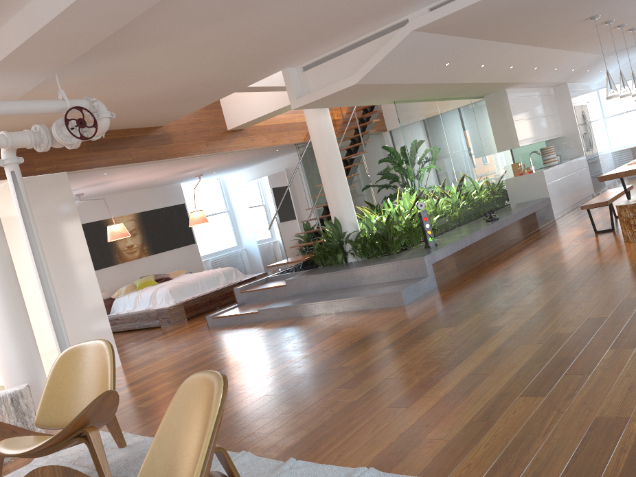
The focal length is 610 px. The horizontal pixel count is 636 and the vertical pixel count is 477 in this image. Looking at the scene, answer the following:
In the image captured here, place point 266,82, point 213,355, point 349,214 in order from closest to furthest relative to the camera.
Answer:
point 213,355 < point 266,82 < point 349,214

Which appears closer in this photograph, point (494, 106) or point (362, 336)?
point (362, 336)

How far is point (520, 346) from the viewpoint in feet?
12.7

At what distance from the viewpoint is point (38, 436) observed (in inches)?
138

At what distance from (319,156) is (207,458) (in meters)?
6.35

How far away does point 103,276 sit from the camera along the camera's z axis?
10923 mm

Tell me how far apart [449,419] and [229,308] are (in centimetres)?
555

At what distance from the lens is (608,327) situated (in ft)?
12.4

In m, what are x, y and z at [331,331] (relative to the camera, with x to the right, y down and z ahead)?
(0.13, 0.89, 5.84)

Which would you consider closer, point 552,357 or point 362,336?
point 552,357

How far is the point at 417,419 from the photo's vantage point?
3146mm

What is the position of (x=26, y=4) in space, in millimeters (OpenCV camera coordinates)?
(-1738, -1396, 3650)

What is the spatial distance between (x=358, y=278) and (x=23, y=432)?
4.23 m

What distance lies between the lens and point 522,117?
1031cm

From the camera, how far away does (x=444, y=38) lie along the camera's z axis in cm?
615

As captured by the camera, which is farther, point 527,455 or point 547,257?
point 547,257

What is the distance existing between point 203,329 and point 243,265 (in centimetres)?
557

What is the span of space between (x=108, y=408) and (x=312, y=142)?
5.22 metres

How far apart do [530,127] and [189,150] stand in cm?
596

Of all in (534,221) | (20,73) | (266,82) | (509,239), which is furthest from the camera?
(534,221)

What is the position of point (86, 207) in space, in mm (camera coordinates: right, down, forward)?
(-4112, -550, 10901)

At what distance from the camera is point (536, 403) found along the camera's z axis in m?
2.95

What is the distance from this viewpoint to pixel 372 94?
6.96 meters
